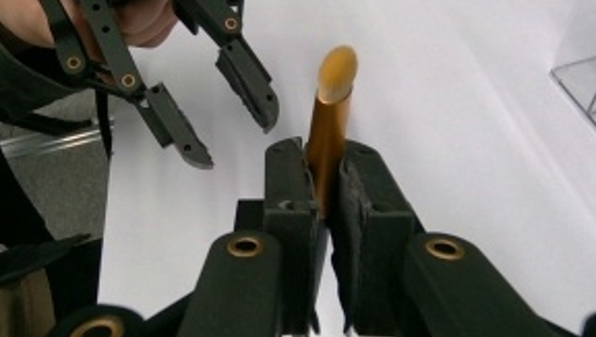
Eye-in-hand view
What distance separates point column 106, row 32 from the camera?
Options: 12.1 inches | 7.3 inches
7.3 inches
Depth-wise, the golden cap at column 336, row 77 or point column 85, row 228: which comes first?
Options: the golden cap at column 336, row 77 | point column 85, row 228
the golden cap at column 336, row 77
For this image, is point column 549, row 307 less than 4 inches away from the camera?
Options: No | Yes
No
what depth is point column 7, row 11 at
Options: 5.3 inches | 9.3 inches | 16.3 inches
9.3 inches
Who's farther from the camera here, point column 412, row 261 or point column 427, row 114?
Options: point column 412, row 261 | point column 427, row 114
point column 427, row 114
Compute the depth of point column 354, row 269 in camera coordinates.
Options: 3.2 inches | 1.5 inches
3.2 inches
